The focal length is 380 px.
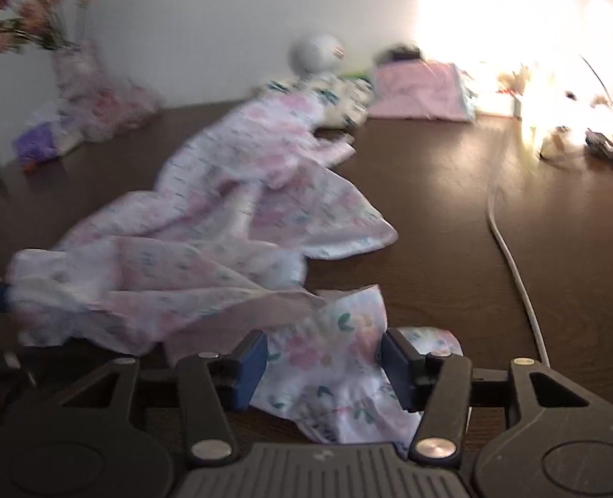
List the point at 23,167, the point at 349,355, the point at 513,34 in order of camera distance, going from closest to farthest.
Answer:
the point at 349,355
the point at 513,34
the point at 23,167

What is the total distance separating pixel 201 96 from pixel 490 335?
838 mm

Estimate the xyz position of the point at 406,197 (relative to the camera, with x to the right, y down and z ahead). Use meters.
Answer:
(0.092, -0.048, 0.349)

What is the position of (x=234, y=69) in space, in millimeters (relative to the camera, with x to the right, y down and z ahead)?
(-163, -394, 779)

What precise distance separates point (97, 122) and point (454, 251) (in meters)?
0.77

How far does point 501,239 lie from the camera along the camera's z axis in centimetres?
27.3

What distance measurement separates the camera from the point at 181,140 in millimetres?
598

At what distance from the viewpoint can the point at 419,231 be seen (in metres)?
0.30

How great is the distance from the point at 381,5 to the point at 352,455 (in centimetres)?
74.3

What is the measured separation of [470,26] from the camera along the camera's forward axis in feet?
1.87

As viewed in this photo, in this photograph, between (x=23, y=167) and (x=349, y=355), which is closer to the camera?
(x=349, y=355)

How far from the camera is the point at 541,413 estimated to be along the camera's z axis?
0.06m

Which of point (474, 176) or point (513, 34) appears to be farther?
point (513, 34)

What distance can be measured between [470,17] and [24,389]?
792mm

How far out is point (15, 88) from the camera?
92.8 centimetres

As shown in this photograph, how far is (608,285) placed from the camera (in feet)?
0.71

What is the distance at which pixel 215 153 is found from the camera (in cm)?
37.4

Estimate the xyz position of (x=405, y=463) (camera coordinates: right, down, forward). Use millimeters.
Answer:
(15, 34, 52)

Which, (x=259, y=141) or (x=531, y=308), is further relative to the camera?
(x=259, y=141)

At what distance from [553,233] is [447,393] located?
0.899ft

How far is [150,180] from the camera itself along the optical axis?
469 mm

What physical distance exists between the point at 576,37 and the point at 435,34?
10.73 inches

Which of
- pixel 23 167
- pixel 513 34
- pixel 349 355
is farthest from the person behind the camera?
pixel 23 167
